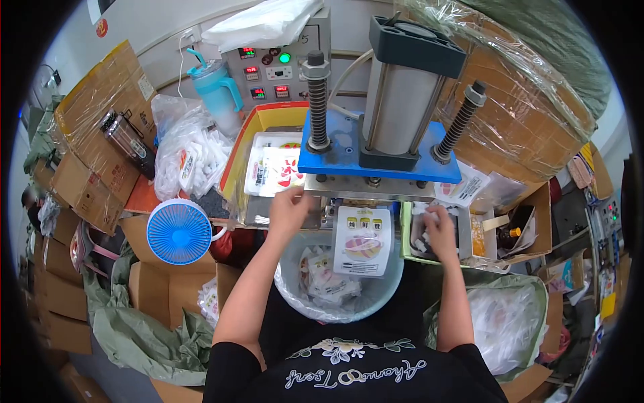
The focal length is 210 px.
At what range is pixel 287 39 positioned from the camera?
32.5 cm

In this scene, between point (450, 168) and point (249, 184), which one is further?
point (249, 184)

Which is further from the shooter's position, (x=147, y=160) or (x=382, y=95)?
(x=147, y=160)

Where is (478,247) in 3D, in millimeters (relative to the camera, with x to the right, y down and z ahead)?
(400, 113, 421)

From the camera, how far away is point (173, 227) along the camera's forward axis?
0.365 meters

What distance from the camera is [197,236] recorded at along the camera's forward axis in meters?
0.424

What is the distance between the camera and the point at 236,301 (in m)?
0.268

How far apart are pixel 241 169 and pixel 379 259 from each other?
0.398 metres

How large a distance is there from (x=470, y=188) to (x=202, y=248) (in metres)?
0.655

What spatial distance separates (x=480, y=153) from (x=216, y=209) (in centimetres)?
62.7

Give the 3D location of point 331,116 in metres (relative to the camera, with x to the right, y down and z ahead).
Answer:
(0.009, -0.136, 0.300)

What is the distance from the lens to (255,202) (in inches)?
18.37

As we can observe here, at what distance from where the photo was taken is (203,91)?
0.449 metres

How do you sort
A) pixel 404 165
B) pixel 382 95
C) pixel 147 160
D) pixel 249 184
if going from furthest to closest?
pixel 147 160 > pixel 249 184 > pixel 404 165 > pixel 382 95

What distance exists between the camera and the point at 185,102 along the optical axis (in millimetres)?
571

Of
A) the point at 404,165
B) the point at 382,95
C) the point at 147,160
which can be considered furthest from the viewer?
the point at 147,160

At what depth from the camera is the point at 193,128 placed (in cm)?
50.3

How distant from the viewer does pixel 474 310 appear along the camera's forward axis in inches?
18.64

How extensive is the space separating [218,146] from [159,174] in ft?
0.705

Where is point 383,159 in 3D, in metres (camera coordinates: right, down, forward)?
(0.070, -0.055, 0.238)

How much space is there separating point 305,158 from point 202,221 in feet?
1.051

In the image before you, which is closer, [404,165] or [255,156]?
[404,165]

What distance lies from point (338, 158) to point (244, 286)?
23.1cm
